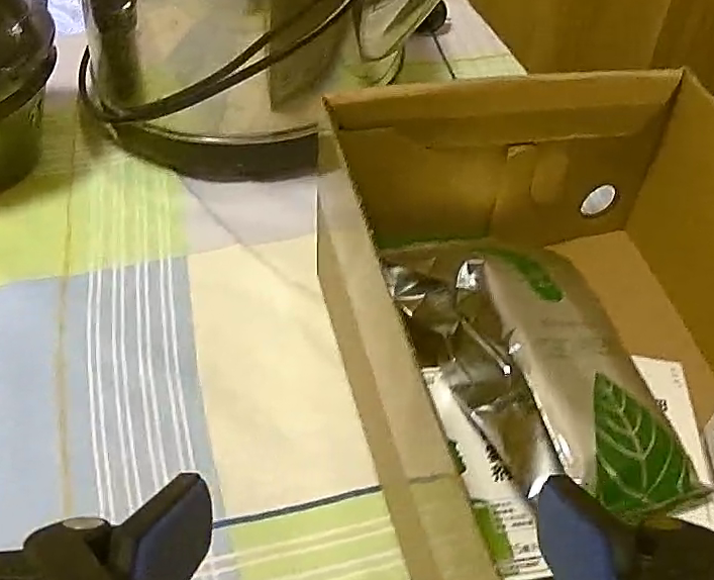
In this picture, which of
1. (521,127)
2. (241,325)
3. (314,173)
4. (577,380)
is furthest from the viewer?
(314,173)

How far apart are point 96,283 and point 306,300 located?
0.411ft

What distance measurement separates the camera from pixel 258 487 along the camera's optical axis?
0.353 m

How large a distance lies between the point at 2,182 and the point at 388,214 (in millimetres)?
260

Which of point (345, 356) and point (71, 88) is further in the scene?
point (71, 88)

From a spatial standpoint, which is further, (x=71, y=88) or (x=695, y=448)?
(x=71, y=88)

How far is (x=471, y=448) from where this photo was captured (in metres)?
0.336

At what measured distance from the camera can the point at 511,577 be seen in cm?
29.4

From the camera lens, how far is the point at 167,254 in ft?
1.466

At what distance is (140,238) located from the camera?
1.488 ft

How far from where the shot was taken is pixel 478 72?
0.594m

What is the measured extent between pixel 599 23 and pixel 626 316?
0.470 meters

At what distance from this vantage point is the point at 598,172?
429mm

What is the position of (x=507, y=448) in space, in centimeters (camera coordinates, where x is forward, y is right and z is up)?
(30.4, 6.2, -6.5)

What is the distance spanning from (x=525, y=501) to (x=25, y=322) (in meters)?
0.288

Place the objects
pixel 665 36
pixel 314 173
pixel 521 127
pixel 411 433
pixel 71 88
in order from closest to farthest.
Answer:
pixel 411 433 → pixel 521 127 → pixel 314 173 → pixel 71 88 → pixel 665 36

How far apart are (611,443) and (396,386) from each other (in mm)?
90

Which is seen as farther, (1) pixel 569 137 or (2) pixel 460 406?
(1) pixel 569 137

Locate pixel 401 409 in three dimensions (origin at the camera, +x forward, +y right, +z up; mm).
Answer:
(271, 16, -43)

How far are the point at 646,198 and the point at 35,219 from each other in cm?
39.1

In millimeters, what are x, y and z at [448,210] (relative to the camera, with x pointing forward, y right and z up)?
(418, 51, 44)

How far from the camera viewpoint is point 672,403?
0.353 metres

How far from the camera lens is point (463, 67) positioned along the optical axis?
0.597m
